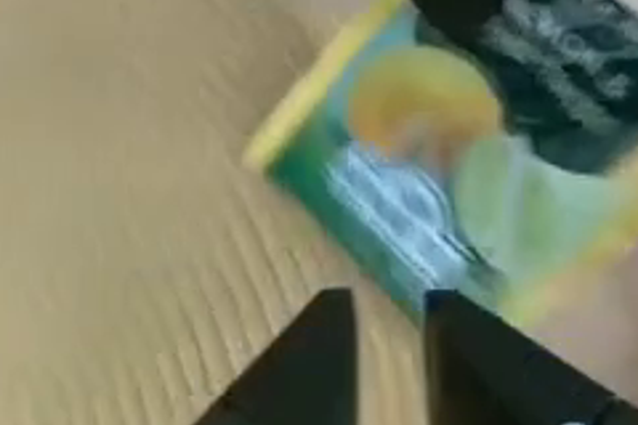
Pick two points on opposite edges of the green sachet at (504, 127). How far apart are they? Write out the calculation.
True span: about 7.0 cm
Opposite edges: (370, 273), (620, 4)
Span in the image = sqrt((620 - 370)^2 + (273 - 4)^2) = 367 px
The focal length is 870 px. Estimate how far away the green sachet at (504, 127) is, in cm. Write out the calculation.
Distance from the camera = focal length * true span / span in the image = 870 * 7.0 / 367 = 16.6 cm
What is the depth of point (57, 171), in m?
0.19
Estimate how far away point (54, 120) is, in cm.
18.7
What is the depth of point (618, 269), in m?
0.18
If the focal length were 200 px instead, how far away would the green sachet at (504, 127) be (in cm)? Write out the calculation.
Distance from the camera = focal length * true span / span in the image = 200 * 7.0 / 367 = 3.8 cm
